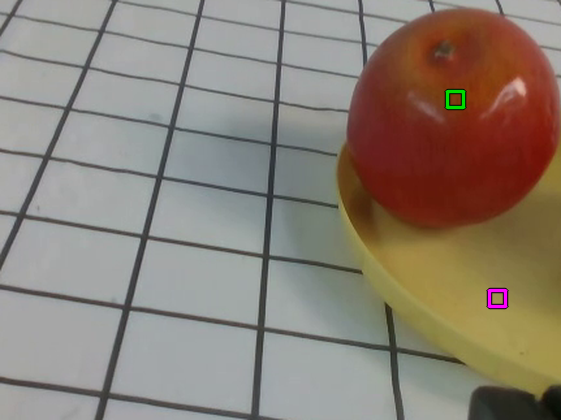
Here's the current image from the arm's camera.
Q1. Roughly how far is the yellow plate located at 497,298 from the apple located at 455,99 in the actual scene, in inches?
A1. 3.2

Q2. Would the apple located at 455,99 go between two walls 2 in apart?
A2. No

